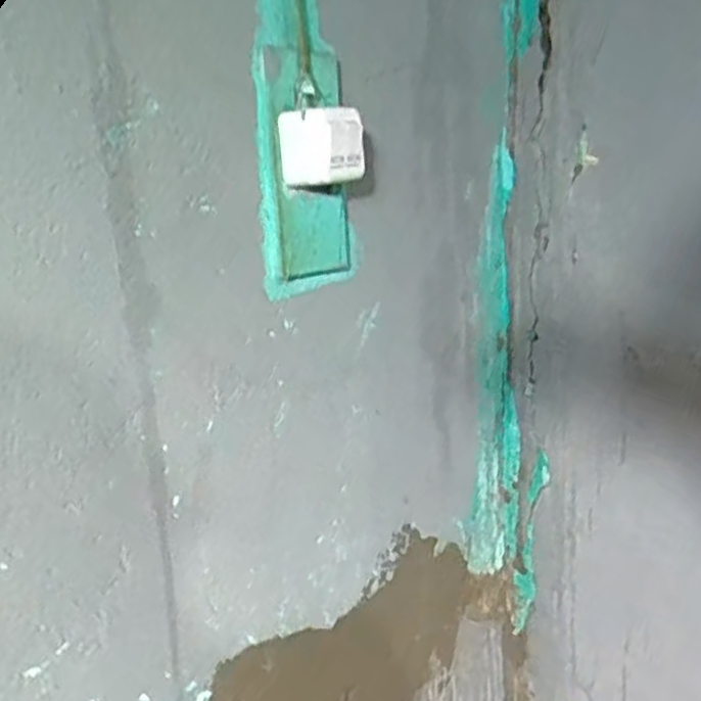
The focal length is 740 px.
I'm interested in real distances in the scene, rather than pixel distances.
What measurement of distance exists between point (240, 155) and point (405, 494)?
1.318ft

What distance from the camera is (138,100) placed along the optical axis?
0.521m

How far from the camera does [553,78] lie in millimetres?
841

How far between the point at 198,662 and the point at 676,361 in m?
0.546

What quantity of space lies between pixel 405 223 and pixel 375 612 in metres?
0.410

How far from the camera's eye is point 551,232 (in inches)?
34.30

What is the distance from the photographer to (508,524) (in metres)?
0.961

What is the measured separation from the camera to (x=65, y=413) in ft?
1.643

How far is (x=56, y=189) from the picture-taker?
479 mm

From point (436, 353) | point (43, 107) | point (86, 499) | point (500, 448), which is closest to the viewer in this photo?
point (43, 107)

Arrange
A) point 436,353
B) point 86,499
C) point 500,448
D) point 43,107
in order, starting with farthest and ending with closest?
point 500,448, point 436,353, point 86,499, point 43,107

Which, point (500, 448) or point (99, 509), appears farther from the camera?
point (500, 448)

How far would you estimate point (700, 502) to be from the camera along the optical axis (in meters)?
0.786

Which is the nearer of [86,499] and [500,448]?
[86,499]

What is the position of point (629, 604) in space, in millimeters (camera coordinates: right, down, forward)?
(324, 295, 863)

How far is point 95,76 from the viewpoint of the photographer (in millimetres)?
492

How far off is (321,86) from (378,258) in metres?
0.177

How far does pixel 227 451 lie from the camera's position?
60.9 centimetres

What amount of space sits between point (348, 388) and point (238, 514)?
0.168m

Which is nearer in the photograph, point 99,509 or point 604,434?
point 99,509

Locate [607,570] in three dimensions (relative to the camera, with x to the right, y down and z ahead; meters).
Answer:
(0.301, 0.258, 0.871)

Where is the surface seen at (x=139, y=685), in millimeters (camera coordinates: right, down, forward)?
(-163, 258, 573)

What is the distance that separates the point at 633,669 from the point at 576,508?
7.95 inches
